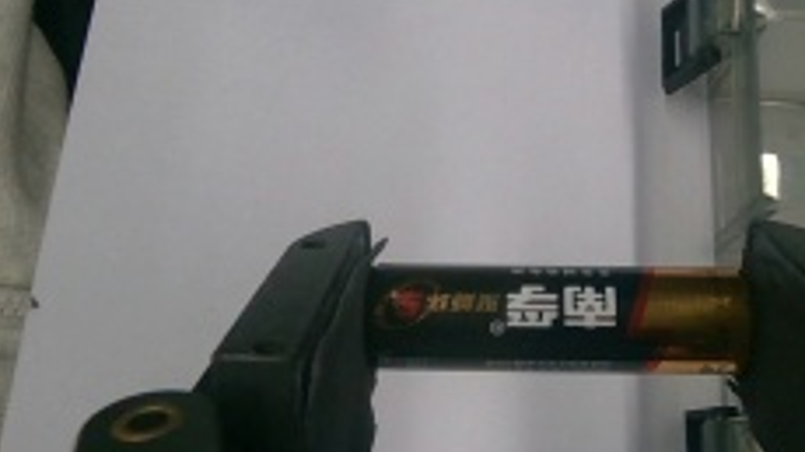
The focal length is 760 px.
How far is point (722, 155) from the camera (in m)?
0.22
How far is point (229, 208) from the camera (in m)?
0.21
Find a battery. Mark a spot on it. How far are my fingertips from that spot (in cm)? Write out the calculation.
Where the fingertips would meet: at (552, 272), depth ~ 11.2 cm
Battery: at (460, 317), depth ~ 8.3 cm
Forward = object depth - fingertip depth = 8.3 - 11.2 = -2.9 cm
Right of the fingertips ~ -1.2 cm
Down from the fingertips ~ 0.3 cm
Total distance = sqrt(forward**2 + right**2 + down**2) = sqrt((-2.9)**2 + (-1.2)**2 + 0.3**2) = 3.2 cm
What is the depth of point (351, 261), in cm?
8.6
